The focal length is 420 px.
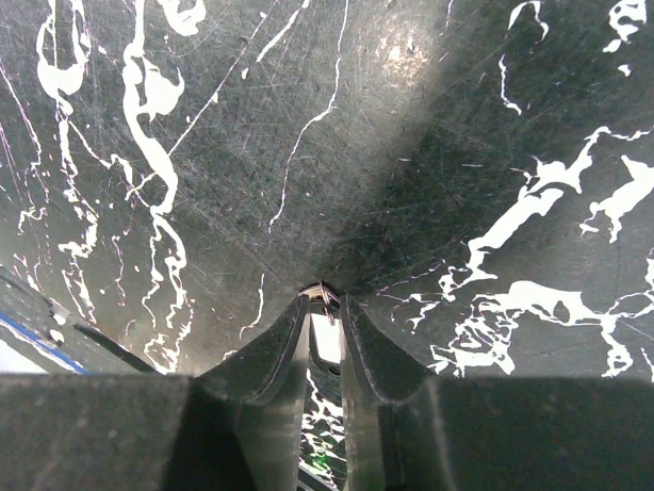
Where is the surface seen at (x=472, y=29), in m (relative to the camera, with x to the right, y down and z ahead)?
(0.032, -0.047, 0.090)

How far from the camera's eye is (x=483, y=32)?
0.294 feet

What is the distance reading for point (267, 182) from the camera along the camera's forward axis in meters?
0.140

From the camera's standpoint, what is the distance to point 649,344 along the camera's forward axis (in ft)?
0.380

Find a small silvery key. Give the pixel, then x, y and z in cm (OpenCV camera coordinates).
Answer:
(327, 337), at (0.0, 3.7, 17.0)

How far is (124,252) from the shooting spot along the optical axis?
0.671ft

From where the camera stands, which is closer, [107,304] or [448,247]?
[448,247]

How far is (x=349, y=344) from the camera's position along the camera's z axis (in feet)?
0.318

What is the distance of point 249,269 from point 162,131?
62 millimetres

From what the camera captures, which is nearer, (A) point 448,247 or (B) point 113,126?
(A) point 448,247

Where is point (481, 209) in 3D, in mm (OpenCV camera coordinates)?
(42, -10, 113)

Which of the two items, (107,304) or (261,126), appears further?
(107,304)

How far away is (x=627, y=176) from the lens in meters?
0.094

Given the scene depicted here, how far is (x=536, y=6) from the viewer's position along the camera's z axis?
0.274 feet

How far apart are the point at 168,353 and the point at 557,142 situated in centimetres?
23.4

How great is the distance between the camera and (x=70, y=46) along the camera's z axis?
0.462 ft

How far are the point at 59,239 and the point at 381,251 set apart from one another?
0.186 m
